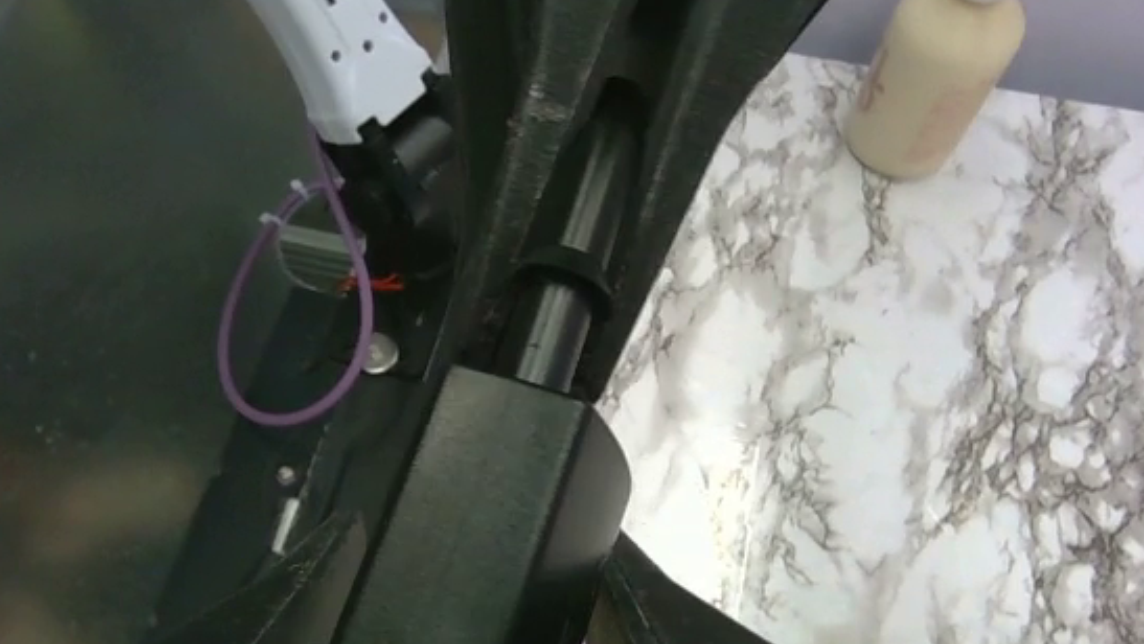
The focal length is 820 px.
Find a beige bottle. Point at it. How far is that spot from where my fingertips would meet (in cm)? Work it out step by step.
Where the fingertips would meet: at (475, 537), depth ≈ 14.9 cm
Beige bottle: at (956, 28), depth ≈ 48.9 cm
Ahead = object depth - fingertip depth = 48.9 - 14.9 = 34.0 cm
Right of the fingertips ≈ 27.5 cm
Down from the fingertips ≈ -26.1 cm
Total distance = √(ahead² + right² + down²) = √(34.0² + 27.5² + (-26.1)²) = 50.9 cm
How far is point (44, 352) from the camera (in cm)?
57.7
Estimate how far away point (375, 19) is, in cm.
42.4
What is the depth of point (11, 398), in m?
0.564
